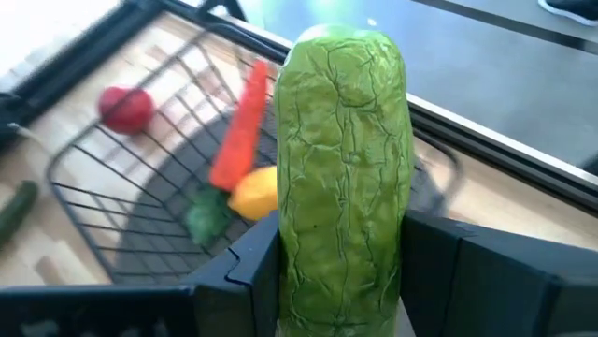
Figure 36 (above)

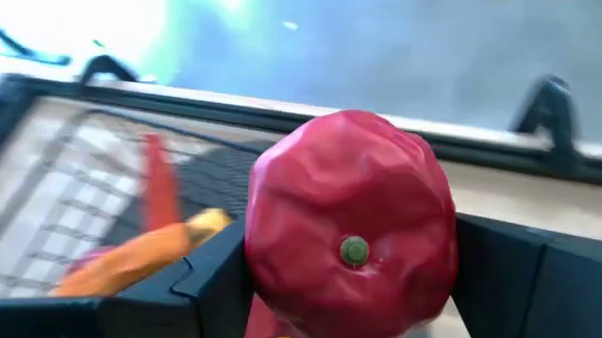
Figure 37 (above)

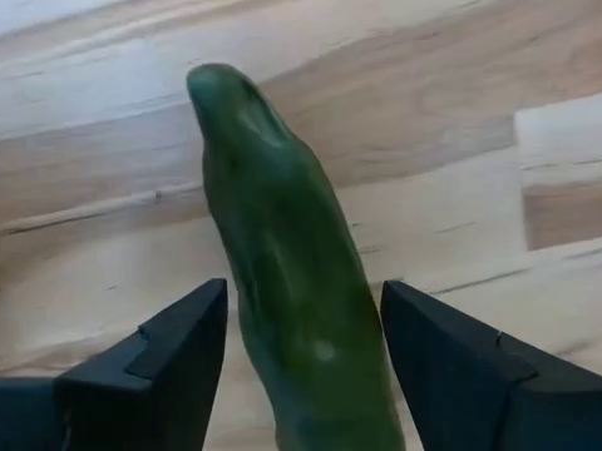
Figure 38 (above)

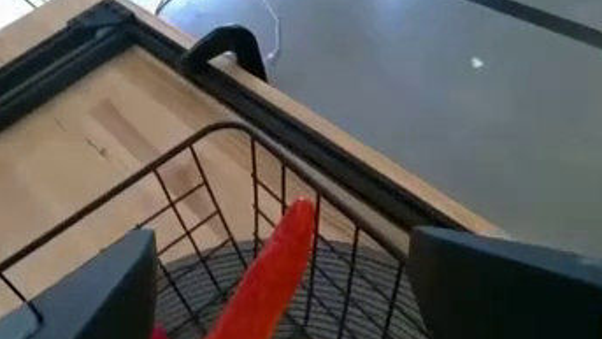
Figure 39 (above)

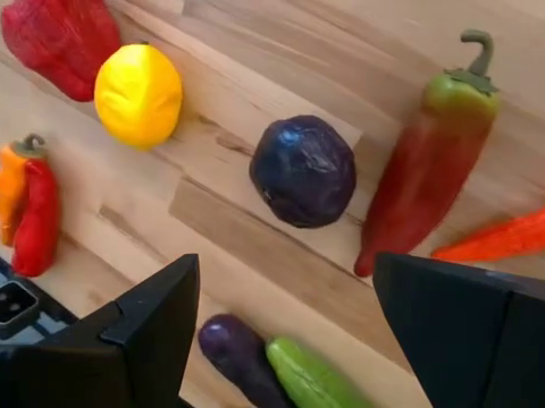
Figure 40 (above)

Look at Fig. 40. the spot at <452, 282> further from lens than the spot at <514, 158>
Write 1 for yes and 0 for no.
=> 0
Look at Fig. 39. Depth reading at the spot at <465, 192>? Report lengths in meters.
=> I'd estimate 1.56m.
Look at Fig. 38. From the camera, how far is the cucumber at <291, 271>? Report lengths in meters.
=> Close to 0.11m.
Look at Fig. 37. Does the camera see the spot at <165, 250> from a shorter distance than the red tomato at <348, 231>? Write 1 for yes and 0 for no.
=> 0
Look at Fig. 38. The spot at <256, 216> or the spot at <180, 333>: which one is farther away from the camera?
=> the spot at <256, 216>
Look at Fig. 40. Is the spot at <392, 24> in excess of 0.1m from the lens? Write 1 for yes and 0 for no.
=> 1
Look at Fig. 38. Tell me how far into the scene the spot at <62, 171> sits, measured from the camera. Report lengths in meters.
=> Approximately 0.12m.
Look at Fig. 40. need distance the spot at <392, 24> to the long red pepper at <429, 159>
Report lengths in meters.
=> roughly 0.08m
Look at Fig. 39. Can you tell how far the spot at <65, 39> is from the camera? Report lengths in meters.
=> Somewhere near 0.62m.
